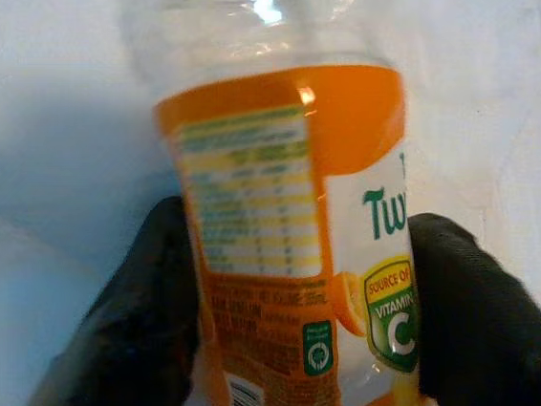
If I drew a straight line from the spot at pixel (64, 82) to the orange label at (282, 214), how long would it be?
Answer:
2.3 inches
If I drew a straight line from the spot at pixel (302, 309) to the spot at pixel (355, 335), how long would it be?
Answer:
0.4 inches
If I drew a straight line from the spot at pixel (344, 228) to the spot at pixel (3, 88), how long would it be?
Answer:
2.9 inches
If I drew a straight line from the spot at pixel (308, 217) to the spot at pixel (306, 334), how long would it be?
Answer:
0.8 inches
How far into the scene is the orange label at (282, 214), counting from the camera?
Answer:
2.4 inches
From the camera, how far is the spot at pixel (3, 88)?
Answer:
3.1 inches
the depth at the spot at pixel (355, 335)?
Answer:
2.6 inches
